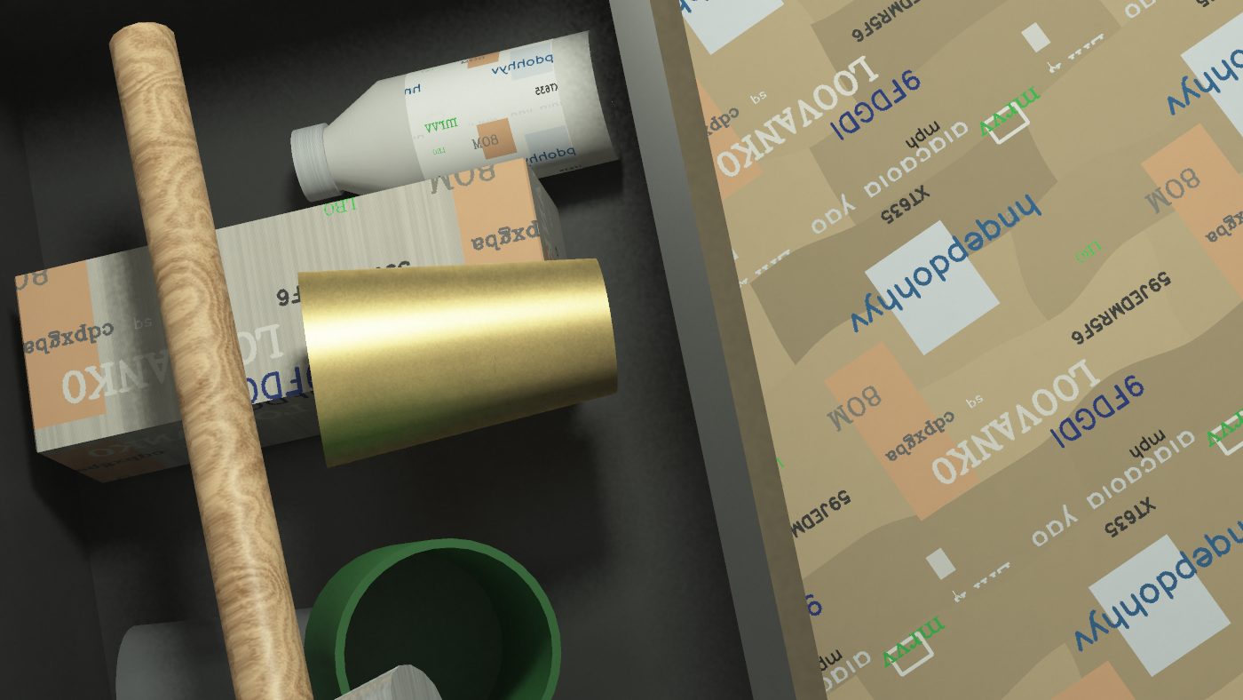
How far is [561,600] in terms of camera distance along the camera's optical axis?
37.91 inches

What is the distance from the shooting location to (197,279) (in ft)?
2.763

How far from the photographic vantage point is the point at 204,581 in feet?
3.234

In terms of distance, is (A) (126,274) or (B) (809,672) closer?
(B) (809,672)

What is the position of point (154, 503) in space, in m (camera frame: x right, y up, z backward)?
(-0.193, -0.063, -0.994)

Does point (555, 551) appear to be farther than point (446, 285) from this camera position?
Yes

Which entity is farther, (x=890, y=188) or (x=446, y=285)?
(x=890, y=188)

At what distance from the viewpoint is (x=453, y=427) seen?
86.0 centimetres

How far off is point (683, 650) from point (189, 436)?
0.771 ft

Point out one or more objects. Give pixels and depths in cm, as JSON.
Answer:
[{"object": "cup", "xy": [451, 348], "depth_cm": 84.4}]

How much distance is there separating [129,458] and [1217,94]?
459 millimetres

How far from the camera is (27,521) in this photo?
0.935 m

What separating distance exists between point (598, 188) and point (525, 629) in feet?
0.735

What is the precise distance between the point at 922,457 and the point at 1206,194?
0.153 metres

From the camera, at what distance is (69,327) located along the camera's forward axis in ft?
3.076

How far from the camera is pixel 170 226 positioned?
852 mm

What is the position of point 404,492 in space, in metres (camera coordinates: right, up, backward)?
(-0.088, -0.058, -0.979)

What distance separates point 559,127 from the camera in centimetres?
94.4
